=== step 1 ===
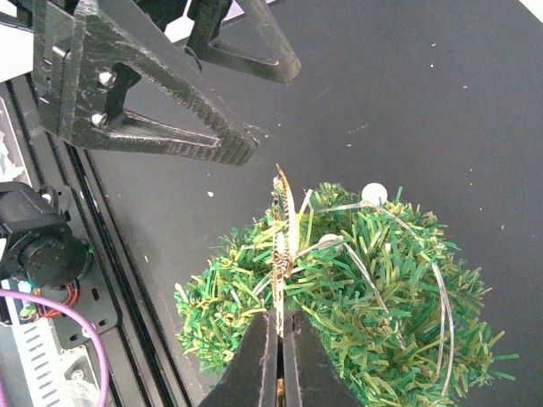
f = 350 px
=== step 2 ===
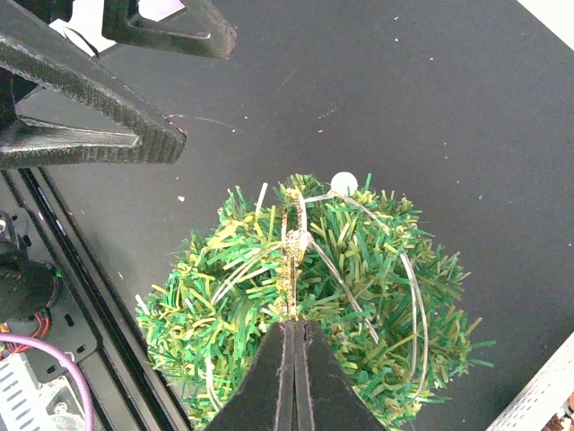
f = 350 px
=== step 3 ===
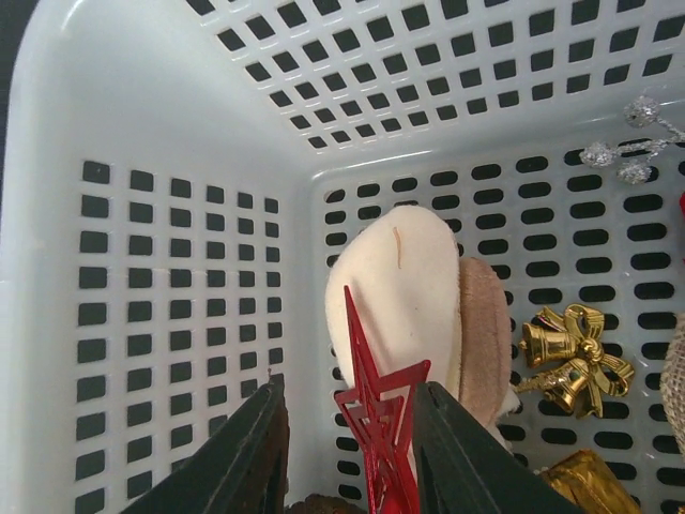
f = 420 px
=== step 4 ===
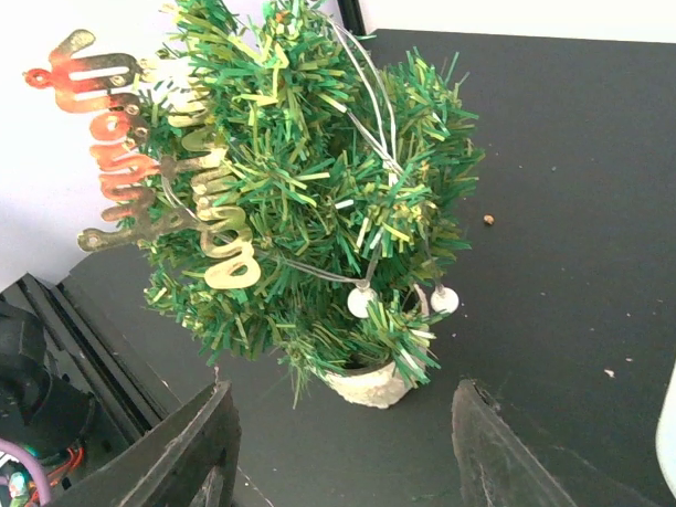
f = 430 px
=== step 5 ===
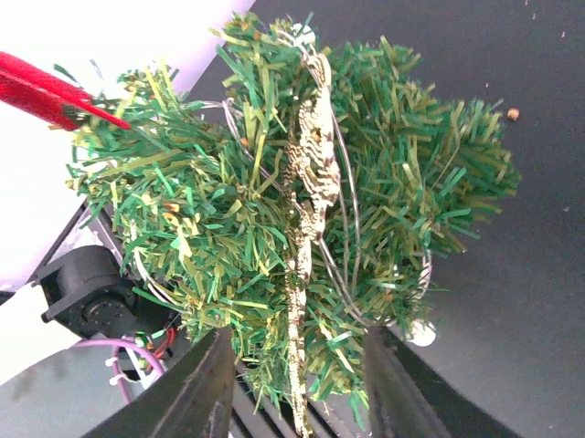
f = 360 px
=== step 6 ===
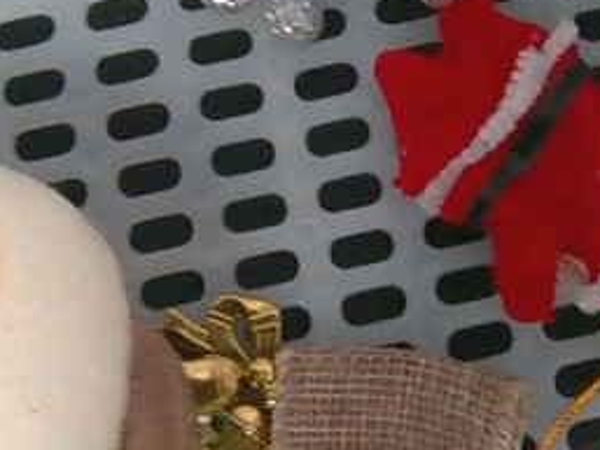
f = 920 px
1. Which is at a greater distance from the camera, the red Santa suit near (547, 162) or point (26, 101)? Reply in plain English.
Between the red Santa suit near (547, 162) and point (26, 101), the object deeper in the scene is point (26, 101).
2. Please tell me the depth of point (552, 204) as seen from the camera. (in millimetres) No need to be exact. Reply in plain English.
Point (552, 204) sits 135 mm from the camera.
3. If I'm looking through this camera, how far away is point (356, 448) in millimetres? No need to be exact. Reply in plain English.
Looking through the camera, point (356, 448) is about 134 mm away.
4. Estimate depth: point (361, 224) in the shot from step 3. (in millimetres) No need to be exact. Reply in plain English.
The estimated depth of point (361, 224) in the shot from step 3 from the camera is 176 mm.
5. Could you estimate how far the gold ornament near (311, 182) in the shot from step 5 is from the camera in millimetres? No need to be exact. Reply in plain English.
Relative to the camera, the gold ornament near (311, 182) in the shot from step 5 sits at a depth of 116 mm.
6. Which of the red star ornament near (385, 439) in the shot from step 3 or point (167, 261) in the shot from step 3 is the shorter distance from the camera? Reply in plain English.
Looking at the red star ornament near (385, 439) in the shot from step 3 and point (167, 261) in the shot from step 3, the camera sits closer to the red star ornament near (385, 439) in the shot from step 3.
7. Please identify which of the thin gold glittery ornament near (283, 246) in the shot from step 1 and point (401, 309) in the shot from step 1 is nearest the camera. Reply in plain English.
Of the thin gold glittery ornament near (283, 246) in the shot from step 1 and point (401, 309) in the shot from step 1, the shallower in depth is the thin gold glittery ornament near (283, 246) in the shot from step 1.
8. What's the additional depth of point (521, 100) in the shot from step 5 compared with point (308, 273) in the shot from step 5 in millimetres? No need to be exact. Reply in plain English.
Depth-wise, point (521, 100) in the shot from step 5 exceeds point (308, 273) in the shot from step 5 by 212 mm.
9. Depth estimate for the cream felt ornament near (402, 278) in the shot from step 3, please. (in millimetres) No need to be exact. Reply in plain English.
The z-distance from the camera to the cream felt ornament near (402, 278) in the shot from step 3 is 122 mm.
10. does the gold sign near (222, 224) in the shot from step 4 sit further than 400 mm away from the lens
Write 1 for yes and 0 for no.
0
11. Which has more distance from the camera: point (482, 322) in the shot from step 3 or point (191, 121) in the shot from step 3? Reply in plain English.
Depth comparison of point (191, 121) in the shot from step 3 and point (482, 322) in the shot from step 3: the farther is point (191, 121) in the shot from step 3.
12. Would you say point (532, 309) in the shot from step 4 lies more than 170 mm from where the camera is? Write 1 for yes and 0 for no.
1
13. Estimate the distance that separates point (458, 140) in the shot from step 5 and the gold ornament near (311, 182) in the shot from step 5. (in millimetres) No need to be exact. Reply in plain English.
distance from point (458, 140) in the shot from step 5 to the gold ornament near (311, 182) in the shot from step 5 is roughly 77 mm
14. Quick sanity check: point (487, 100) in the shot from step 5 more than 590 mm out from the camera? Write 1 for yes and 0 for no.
0
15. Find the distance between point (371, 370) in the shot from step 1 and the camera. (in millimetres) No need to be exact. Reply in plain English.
The scene depth at point (371, 370) in the shot from step 1 is 144 mm.
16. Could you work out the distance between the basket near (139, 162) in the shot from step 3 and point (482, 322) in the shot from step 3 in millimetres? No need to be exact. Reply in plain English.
The basket near (139, 162) in the shot from step 3 and point (482, 322) in the shot from step 3 are 115 mm apart.
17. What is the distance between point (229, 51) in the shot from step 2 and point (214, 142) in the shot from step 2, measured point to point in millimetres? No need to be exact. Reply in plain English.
A straight line from point (229, 51) in the shot from step 2 to point (214, 142) in the shot from step 2 would be 271 mm long.
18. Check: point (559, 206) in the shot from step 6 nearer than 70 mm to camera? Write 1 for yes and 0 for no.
0
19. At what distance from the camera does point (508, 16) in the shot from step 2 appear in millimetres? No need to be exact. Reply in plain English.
The distance from the camera to point (508, 16) in the shot from step 2 is 527 mm.
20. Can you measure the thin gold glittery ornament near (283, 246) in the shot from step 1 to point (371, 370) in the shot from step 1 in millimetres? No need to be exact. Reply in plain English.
The distance of the thin gold glittery ornament near (283, 246) in the shot from step 1 from point (371, 370) in the shot from step 1 is about 76 mm.
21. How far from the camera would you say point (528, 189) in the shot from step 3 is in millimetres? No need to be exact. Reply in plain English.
The camera is separated from point (528, 189) in the shot from step 3 by 150 mm.
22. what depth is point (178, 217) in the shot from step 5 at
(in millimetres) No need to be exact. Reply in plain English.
The z-distance from the camera to point (178, 217) in the shot from step 5 is 97 mm.
